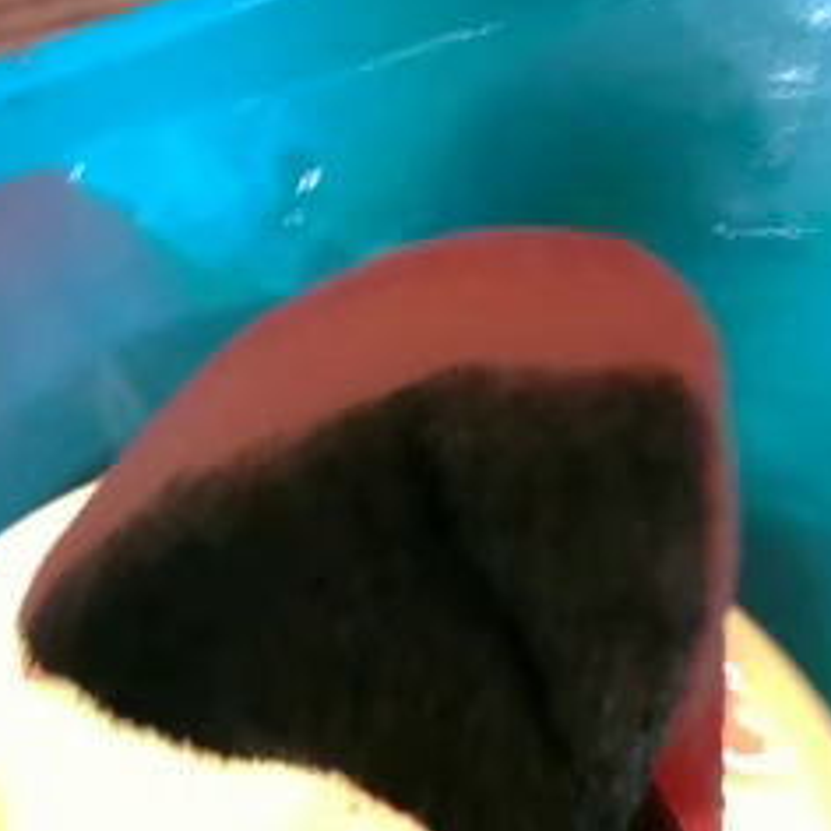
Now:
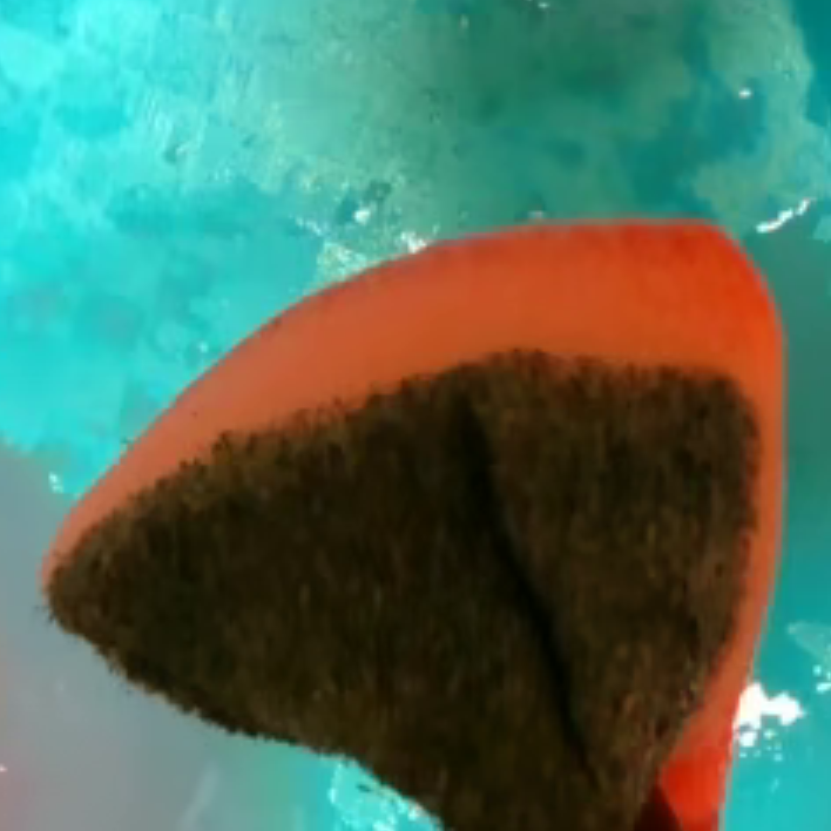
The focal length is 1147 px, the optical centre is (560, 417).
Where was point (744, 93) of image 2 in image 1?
out of view
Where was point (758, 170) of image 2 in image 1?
out of view
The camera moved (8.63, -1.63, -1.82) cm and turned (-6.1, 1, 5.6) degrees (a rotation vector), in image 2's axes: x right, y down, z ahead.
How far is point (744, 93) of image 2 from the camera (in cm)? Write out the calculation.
In image 1: out of view, so can't triangulate
Depth ≈ 18.4 cm
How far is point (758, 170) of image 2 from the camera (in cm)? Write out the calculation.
In image 1: out of view, so can't triangulate
Depth ≈ 18.8 cm
